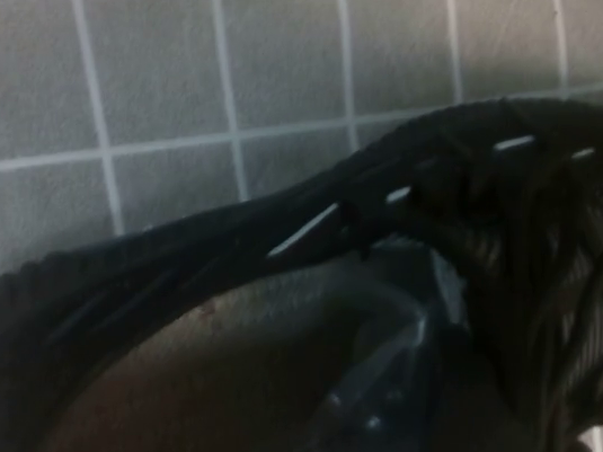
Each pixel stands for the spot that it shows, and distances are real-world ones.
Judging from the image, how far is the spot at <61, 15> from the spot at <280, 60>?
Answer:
roughly 6.5 cm
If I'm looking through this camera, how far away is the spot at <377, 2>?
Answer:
roughly 22.6 cm
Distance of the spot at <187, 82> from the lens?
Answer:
roughly 21.1 cm
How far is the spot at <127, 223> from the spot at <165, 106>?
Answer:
roughly 3.7 cm
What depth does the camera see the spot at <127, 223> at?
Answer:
roughly 20.6 cm
